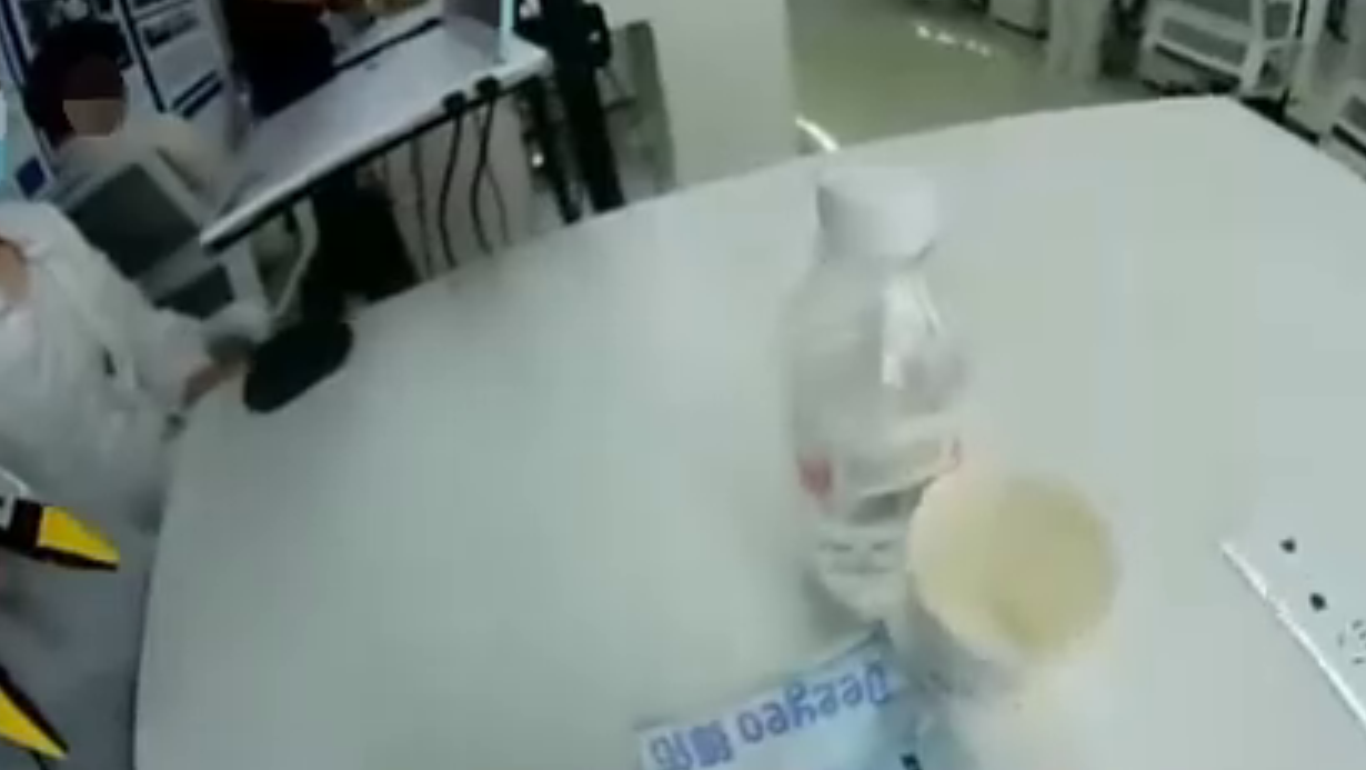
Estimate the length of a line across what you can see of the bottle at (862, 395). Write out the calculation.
True span: about 5.2 cm
Endpoints: (791, 395), (961, 395)
Apparent span = 961 - 791 = 170 px
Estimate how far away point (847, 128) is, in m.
2.396
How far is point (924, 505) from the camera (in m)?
0.220
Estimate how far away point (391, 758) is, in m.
0.257
